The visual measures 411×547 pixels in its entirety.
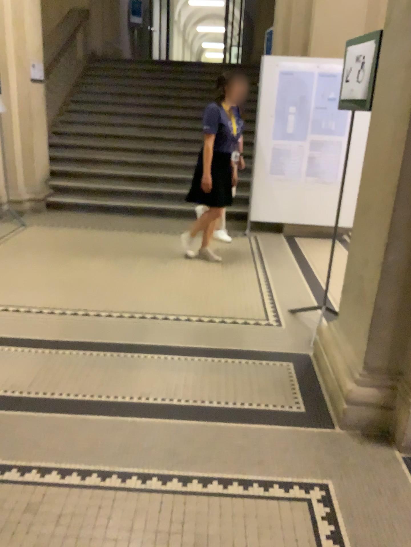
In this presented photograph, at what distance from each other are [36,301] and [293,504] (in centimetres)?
241

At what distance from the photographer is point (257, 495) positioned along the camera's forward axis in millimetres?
1776

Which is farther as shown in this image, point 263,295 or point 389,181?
point 263,295

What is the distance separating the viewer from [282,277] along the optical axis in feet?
13.5

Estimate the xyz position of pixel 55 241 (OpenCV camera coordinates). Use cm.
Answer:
(-157, -27, 484)

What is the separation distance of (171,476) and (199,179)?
2.90 meters

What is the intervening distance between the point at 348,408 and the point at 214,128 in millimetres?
2828

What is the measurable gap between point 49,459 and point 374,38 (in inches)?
102

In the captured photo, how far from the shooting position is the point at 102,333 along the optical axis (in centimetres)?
298

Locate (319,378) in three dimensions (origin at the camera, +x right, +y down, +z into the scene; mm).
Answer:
(634, 615, 2553)

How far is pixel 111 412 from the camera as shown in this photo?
2219mm

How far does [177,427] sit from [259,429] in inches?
15.0

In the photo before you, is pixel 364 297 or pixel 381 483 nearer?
pixel 381 483

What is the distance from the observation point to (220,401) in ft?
7.70

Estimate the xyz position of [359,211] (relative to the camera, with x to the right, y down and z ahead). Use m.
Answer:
(0.74, -0.27, 2.19)

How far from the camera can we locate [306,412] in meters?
2.28

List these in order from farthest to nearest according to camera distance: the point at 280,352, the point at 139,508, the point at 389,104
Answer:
the point at 280,352
the point at 389,104
the point at 139,508

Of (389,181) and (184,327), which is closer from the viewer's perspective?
(389,181)

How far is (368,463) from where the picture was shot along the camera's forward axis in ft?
6.48

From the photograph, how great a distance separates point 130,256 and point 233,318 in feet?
5.27

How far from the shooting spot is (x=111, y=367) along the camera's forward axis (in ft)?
8.54

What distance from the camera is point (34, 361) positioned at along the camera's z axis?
264cm

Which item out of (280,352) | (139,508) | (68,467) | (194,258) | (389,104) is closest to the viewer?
(139,508)
